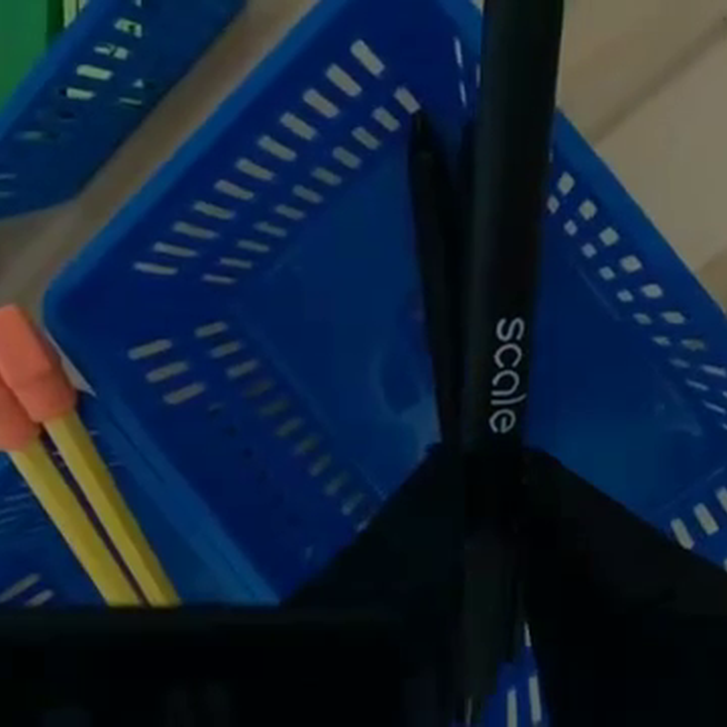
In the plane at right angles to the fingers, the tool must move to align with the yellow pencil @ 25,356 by 9.3 cm to the left and 1.3 cm up.
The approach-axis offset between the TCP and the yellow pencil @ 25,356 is 2.7 cm.
